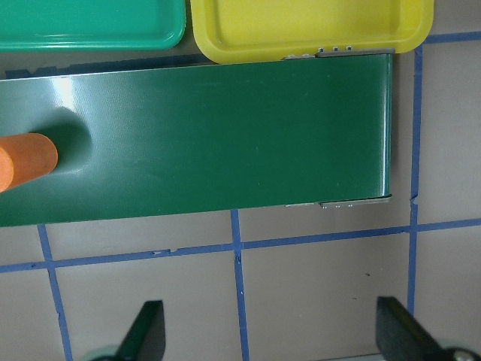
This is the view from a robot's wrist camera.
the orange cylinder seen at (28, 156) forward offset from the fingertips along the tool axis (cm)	15.4
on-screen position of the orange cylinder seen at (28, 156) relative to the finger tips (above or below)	above
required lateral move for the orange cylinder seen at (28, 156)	left
